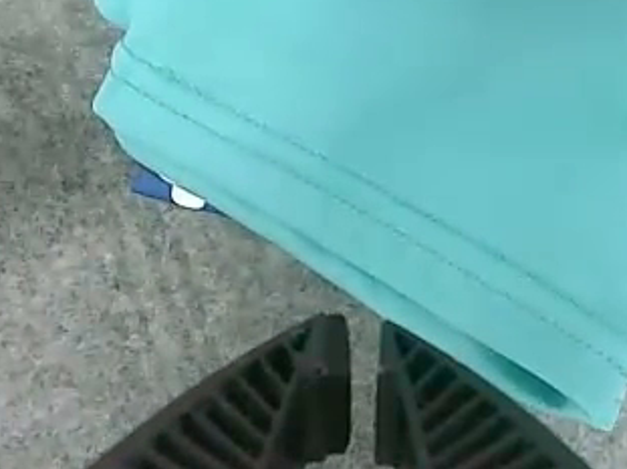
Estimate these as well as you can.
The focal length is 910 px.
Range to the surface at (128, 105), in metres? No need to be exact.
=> That's 0.21 m.
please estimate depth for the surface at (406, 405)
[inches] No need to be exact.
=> 5 in from the camera.
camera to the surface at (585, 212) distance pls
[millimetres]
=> I'd say 194 mm.
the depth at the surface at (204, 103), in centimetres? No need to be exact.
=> About 21 cm.
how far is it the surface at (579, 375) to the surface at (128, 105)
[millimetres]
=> My estimate is 118 mm.
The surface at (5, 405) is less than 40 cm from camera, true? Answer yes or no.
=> yes
